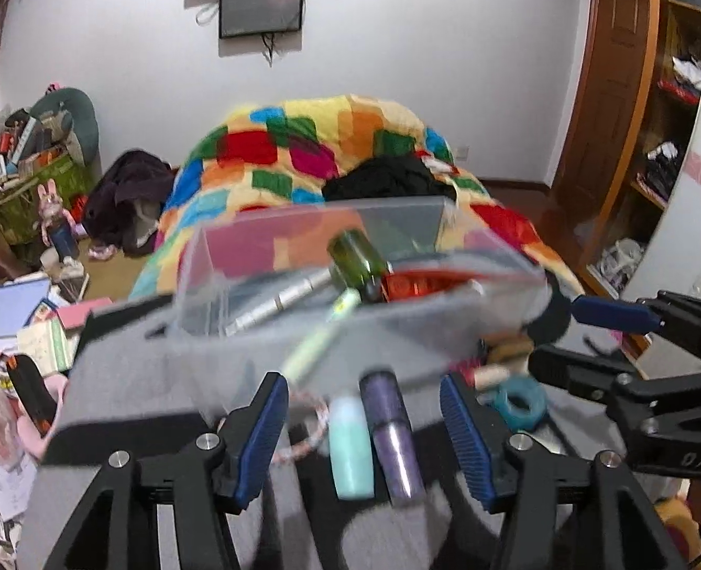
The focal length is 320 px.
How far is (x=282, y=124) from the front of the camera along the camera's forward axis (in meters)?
0.80

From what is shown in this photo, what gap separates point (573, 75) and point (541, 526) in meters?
2.67

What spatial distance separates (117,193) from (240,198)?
44.4cm

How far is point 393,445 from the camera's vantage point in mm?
164

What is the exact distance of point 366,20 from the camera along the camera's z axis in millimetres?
1246

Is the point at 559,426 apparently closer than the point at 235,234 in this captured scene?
Yes

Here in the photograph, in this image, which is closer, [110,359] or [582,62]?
[110,359]

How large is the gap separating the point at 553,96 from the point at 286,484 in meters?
2.59

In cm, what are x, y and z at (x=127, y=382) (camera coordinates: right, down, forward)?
(-17.7, 7.4, 20.1)

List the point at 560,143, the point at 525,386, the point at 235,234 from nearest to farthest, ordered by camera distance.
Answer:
1. the point at 525,386
2. the point at 235,234
3. the point at 560,143

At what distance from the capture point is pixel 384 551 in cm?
12.6

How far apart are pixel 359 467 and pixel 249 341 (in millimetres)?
92

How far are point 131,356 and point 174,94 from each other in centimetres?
164.0

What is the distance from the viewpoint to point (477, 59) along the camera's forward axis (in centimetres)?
147.1

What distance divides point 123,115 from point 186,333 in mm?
1789

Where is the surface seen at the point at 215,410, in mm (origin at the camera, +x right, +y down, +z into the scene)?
(-89, 80, 184)

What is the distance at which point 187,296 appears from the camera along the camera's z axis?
189 mm

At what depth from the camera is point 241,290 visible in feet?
1.01

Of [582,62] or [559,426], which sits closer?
[559,426]

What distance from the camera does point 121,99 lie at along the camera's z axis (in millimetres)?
1152

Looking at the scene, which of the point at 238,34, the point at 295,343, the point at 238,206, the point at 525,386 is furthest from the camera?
the point at 238,34

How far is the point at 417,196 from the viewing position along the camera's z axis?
0.74 m

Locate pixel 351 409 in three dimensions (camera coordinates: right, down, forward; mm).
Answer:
(0, 78, 192)
